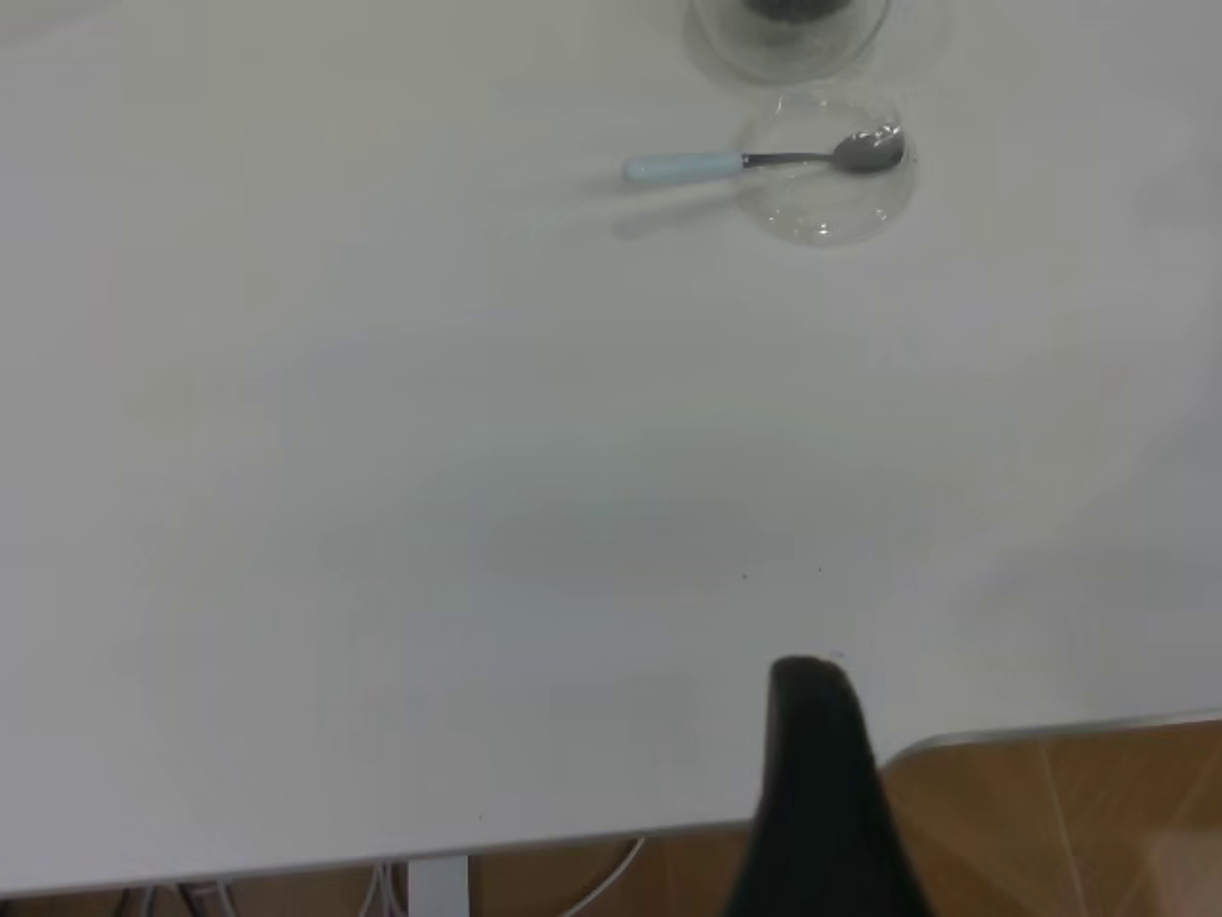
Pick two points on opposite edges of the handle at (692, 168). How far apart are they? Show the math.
Actual size ≈ 5.8 cm
Endpoints: (623, 171), (741, 166)
Size in the image = √((741 - 623)² + (171 - 166)²) = 118 px
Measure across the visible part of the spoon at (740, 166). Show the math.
Actual size ≈ 13.6 cm
Endpoints: (630, 181), (904, 145)
Size in the image = √((904 - 630)² + (181 - 145)²) = 276 px
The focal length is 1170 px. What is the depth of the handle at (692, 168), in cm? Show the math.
Distance from the camera = focal length × actual size / size in the image = 1170 × 5.8 / 118 = 57.5 cm
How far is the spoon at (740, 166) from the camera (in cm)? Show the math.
Distance from the camera = focal length × actual size / size in the image = 1170 × 13.6 / 276 = 57.7 cm
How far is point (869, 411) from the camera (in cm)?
52.2
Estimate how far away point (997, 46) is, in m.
0.607
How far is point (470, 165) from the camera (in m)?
0.587
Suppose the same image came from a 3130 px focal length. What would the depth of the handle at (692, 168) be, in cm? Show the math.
Distance from the camera = focal length × actual size / size in the image = 3130 × 5.8 / 118 = 153.8 cm
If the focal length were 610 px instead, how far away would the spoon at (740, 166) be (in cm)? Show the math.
Distance from the camera = focal length × actual size / size in the image = 610 × 13.6 / 276 = 30.1 cm
